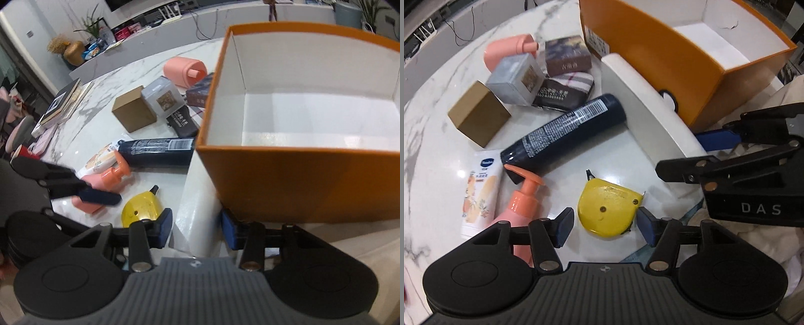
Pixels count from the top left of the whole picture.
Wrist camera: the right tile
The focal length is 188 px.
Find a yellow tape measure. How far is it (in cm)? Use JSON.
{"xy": [607, 212], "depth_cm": 15.9}
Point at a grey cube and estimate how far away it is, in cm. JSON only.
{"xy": [516, 80], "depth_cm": 16.3}
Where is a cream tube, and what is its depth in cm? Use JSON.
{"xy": [479, 190], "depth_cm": 16.8}
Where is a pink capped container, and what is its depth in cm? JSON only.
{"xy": [509, 50], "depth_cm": 20.5}
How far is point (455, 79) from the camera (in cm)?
26.6
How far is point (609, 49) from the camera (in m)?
0.20
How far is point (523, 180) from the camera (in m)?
0.17
